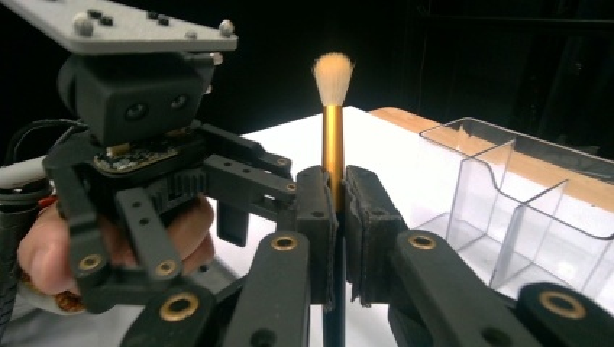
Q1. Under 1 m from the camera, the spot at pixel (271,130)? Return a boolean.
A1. True

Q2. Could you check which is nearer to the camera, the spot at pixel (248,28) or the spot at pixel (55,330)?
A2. The spot at pixel (55,330).

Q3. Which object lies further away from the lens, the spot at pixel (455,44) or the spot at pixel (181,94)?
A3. The spot at pixel (455,44).

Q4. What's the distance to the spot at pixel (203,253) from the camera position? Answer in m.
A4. 0.181 m.

